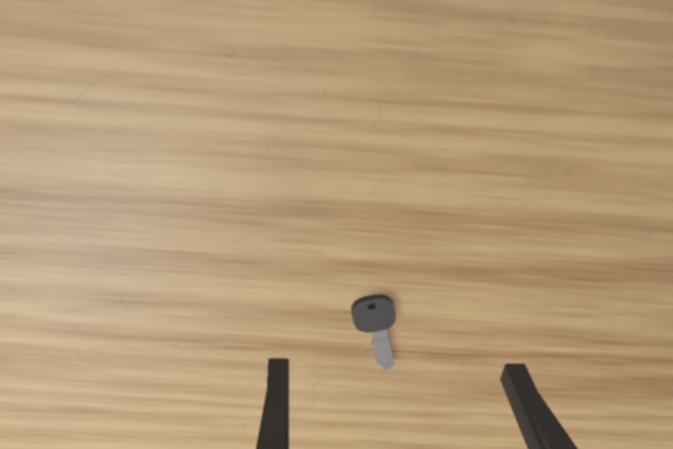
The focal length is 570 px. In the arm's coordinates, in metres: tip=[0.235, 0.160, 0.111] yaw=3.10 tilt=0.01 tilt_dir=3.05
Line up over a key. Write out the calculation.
Key: pixel (376, 324)
Where the gripper would land: (359, 199)
Error right in the image: about 0.014 m
Error up in the image: about -0.065 m
Image right, in the arm's axes = (cos(yaw), sin(yaw)) = (cos(3.10), sin(3.10)) = (-0.999, 0.042)
Image up, in the arm's axes = (-sin(yaw), cos(yaw)) = (-0.042, -0.999)
Move = error right * image right + error up * image up = 0.014 * (-0.999, 0.042) + (-0.065) * (-0.042, -0.999) = (-0.011, 0.066) m
Target = tip + move = (0.235, 0.160) + (-0.011, 0.066) = (0.224, 0.226) m
Length of the move = sqrt((-0.011)^2 + 0.066^2) = 0.067 m
Lined up before the move (within 0.02 m)? 0.067 >= 0.02, so no
